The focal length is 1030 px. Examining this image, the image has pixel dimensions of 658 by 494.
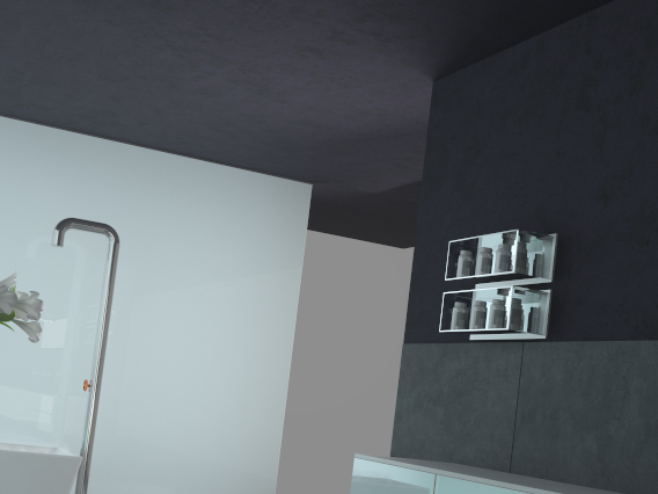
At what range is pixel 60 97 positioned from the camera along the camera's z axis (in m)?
9.22

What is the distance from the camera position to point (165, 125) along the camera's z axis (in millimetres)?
9752

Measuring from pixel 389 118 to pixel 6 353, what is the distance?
4.33m

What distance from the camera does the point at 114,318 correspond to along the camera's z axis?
10.3 metres

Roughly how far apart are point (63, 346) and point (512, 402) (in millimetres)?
5477

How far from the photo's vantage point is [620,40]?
19.2ft

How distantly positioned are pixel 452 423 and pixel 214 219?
4.97m

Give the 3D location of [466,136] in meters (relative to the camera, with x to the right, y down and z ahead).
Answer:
(0.93, -0.75, 7.12)

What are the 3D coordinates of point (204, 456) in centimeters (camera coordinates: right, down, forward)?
(-131, 219, 1060)

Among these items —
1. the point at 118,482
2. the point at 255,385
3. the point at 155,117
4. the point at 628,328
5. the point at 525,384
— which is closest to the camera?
the point at 628,328

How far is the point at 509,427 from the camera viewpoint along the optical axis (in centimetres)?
604

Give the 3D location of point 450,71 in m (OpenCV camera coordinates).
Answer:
(0.85, -1.23, 7.40)

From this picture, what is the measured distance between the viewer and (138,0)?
22.1ft

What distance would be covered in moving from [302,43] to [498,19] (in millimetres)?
1440

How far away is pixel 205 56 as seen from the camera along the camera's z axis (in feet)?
25.2

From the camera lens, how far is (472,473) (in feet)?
17.3

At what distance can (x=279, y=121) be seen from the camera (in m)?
9.15

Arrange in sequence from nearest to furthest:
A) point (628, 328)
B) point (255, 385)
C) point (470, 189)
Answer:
point (628, 328), point (470, 189), point (255, 385)

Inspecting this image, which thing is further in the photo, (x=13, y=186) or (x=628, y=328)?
(x=13, y=186)

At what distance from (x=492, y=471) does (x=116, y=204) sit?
5.77 m

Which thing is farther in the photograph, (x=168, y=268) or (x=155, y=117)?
(x=168, y=268)

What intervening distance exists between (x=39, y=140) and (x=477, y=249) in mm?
5298

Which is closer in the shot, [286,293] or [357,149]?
[357,149]
